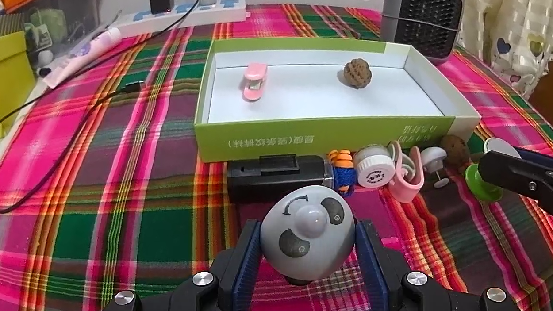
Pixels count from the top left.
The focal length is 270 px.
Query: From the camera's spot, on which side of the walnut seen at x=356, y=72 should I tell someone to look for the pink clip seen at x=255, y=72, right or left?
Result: left
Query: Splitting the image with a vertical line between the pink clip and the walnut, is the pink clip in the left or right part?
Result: left
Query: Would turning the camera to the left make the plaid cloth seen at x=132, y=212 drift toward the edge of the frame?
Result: no
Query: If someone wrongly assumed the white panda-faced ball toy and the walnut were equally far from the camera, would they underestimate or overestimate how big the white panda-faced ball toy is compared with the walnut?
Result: overestimate
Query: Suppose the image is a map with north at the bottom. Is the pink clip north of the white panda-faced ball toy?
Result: no
